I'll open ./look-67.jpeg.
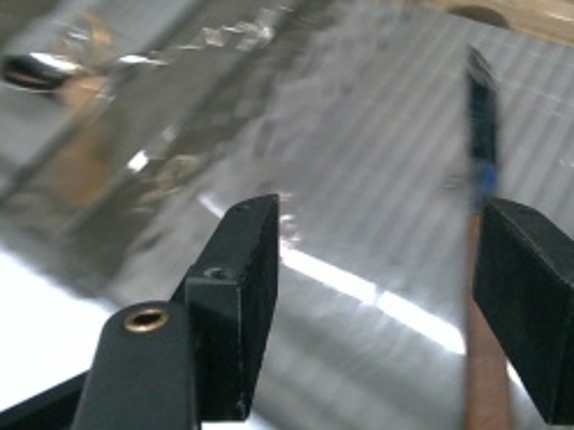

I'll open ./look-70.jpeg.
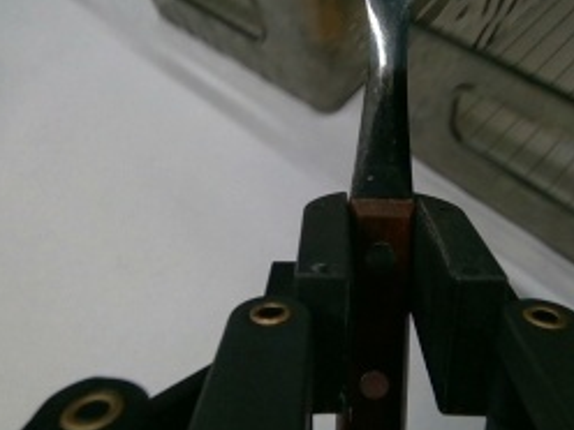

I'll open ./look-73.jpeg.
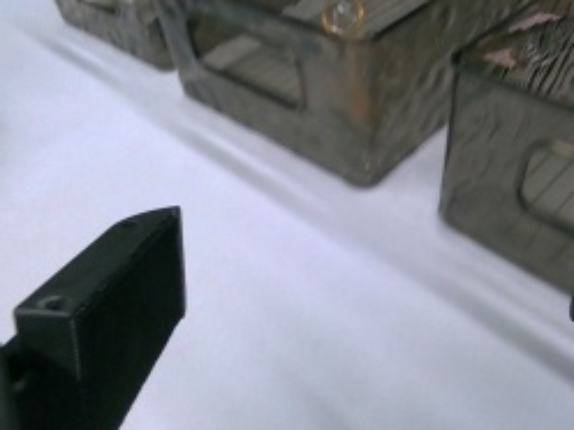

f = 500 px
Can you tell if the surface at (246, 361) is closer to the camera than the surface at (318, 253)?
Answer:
Yes
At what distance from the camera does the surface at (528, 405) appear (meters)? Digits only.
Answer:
0.156
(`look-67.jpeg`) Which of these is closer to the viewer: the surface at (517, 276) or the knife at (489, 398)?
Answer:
surface at (517, 276)
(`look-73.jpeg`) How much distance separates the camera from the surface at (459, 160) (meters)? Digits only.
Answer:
0.182
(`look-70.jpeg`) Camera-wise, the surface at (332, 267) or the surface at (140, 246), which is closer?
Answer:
surface at (332, 267)
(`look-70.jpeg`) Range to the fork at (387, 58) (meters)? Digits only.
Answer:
0.102
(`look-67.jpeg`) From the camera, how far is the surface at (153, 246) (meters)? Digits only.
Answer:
0.236
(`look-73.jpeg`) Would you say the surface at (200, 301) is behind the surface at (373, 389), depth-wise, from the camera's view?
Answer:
Yes
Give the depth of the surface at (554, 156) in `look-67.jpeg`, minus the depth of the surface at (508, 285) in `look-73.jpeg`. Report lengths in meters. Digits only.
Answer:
0.039
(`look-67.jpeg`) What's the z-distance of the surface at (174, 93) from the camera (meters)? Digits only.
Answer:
0.212
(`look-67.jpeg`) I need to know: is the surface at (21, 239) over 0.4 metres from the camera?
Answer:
No
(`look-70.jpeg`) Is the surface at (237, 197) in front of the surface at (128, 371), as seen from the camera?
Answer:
No
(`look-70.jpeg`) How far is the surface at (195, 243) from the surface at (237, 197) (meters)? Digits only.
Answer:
0.028
